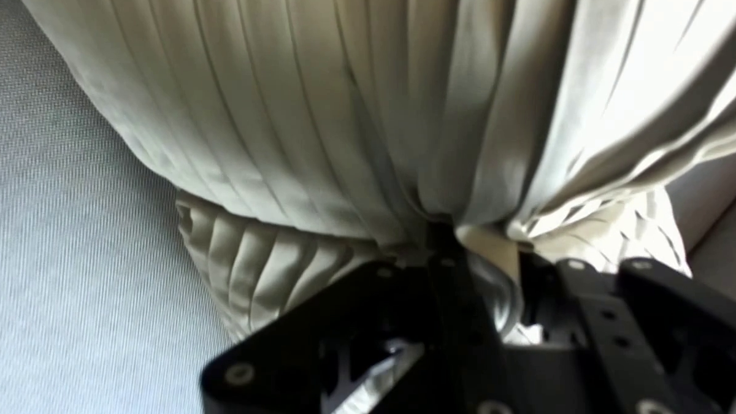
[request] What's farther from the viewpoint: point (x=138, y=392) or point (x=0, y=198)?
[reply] Point (x=138, y=392).
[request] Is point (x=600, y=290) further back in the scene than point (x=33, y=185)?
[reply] No.
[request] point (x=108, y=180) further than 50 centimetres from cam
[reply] No.
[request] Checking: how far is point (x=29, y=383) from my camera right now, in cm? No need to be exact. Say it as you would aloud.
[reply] Twenty-six centimetres.
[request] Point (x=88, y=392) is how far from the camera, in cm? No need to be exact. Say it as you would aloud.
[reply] Twenty-seven centimetres.
